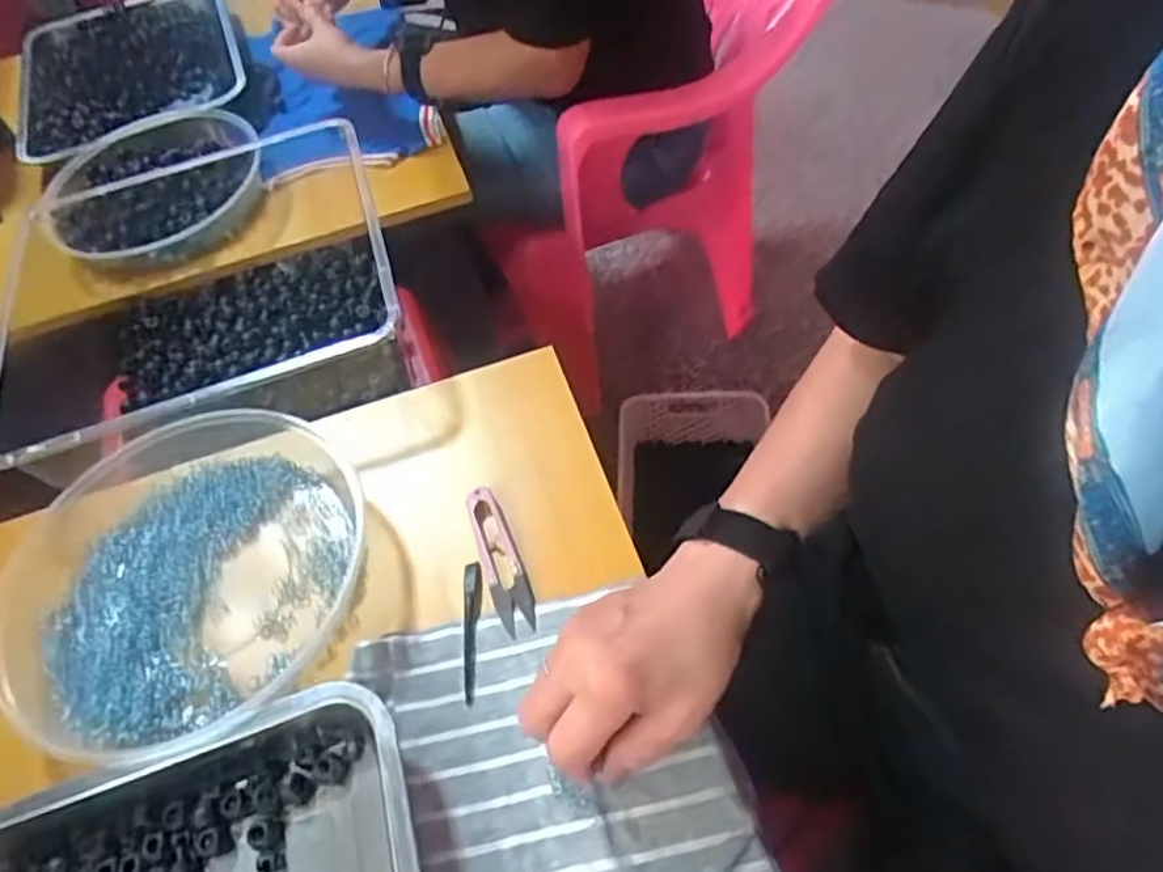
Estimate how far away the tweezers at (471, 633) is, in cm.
45.1
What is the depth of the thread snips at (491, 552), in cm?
47.3
